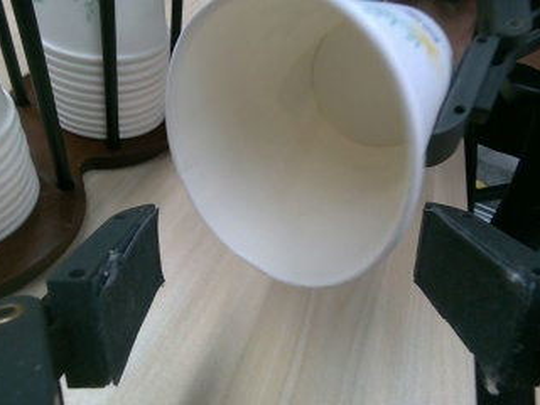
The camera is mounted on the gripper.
Measured in 3D, the distance from the cup at (292, 142) to point (71, 287) is 3.8 in.
The cup at (292, 142) lies at roughly 5.5 in from the camera.
From the camera's viewpoint, the farther of point (375, 375) and point (61, 289) is point (375, 375).
Measured from the camera, point (476, 316) is 2.7 in away.
